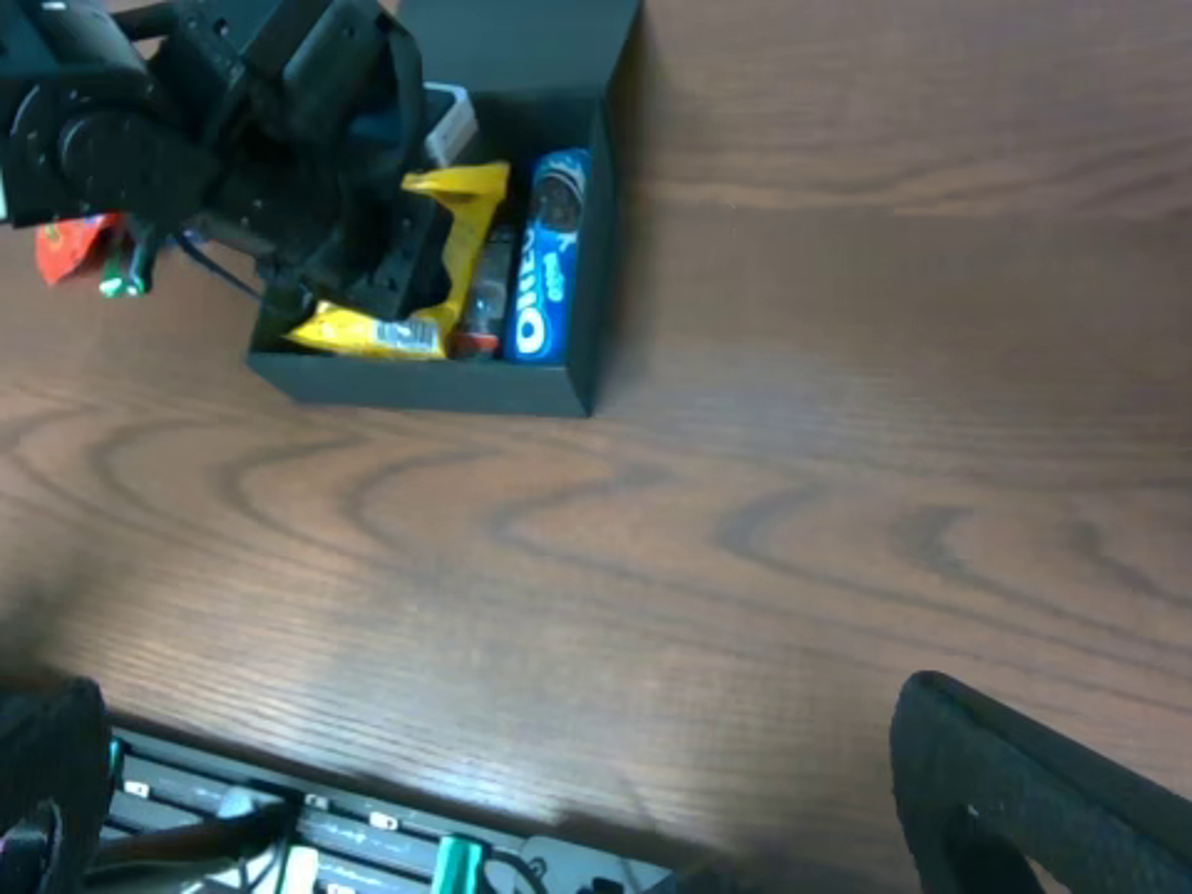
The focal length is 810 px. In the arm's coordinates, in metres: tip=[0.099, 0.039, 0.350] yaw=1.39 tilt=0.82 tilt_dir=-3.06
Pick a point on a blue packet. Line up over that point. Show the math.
Blue packet: at (550, 257)
Where the gripper would land: (677, 745)
Offset right in the picture ~ -0.051 m
Offset up in the picture ~ 0.271 m
Picture right, in the arm's axes = (cos(yaw), sin(yaw)) = (cos(1.39), sin(1.39)) = (0.180, 0.984)
Picture up, in the arm's axes = (-sin(yaw), cos(yaw)) = (-0.984, 0.180)
Move = offset right * picture right + offset up * picture up = -0.051 * (0.180, 0.984) + 0.271 * (-0.984, 0.180) = (-0.276, -0.001) m
Target = tip + move = (0.099, 0.039) + (-0.276, -0.001) = (-0.177, 0.038) m
Distance to move = sqrt((-0.276)**2 + (-0.001)**2) = 0.276 m
Lined up before the move (within 0.02 m)? 0.276 >= 0.02, so no
